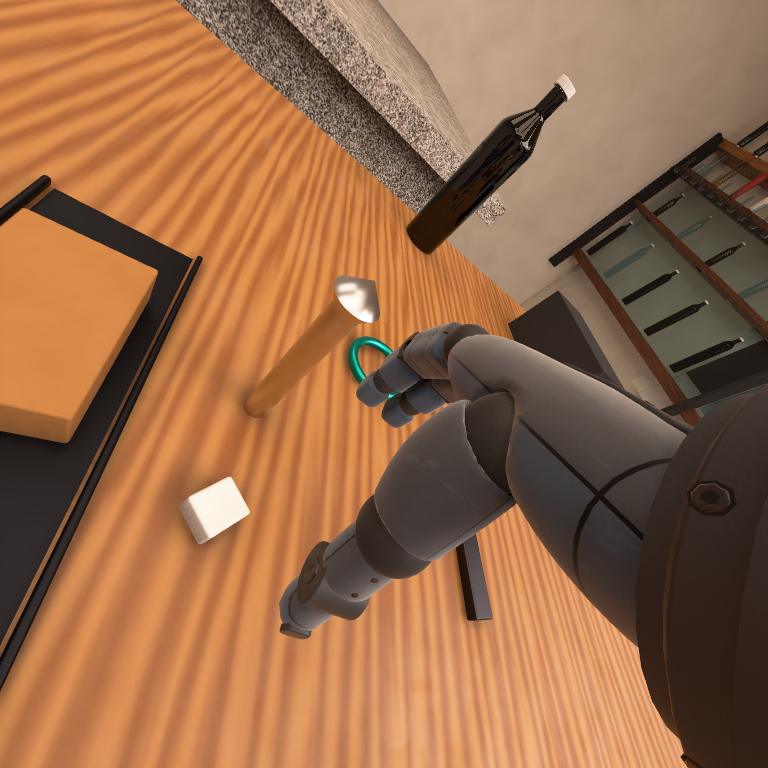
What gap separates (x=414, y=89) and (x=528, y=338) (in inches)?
38.07

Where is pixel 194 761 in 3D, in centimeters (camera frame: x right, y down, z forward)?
(-9.0, 17.9, 15.6)

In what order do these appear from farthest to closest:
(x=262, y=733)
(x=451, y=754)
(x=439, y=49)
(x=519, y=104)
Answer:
(x=519, y=104) → (x=439, y=49) → (x=451, y=754) → (x=262, y=733)

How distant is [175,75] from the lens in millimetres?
420

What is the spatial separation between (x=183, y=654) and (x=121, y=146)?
41.3 cm

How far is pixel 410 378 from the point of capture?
160 mm

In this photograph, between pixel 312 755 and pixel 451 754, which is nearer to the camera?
pixel 312 755

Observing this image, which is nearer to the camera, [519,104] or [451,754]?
[451,754]

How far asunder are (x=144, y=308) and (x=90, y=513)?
14.7 centimetres

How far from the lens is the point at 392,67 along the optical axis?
100.8 centimetres

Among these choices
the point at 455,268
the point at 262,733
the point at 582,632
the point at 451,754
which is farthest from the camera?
the point at 455,268

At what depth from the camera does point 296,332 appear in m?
0.339

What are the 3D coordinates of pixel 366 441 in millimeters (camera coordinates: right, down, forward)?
(-18, 58, 329)

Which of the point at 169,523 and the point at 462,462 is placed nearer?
the point at 462,462

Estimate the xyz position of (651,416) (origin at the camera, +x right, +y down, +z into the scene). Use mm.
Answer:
(46, 6, 56)

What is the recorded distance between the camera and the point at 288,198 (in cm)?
45.5

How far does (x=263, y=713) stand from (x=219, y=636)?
0.047 metres

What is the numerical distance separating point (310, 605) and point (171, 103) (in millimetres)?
543

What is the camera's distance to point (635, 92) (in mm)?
2979

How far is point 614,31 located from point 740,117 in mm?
1688

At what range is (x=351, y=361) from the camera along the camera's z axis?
1.187ft

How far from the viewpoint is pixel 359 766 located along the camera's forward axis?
197mm

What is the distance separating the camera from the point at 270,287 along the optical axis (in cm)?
34.6
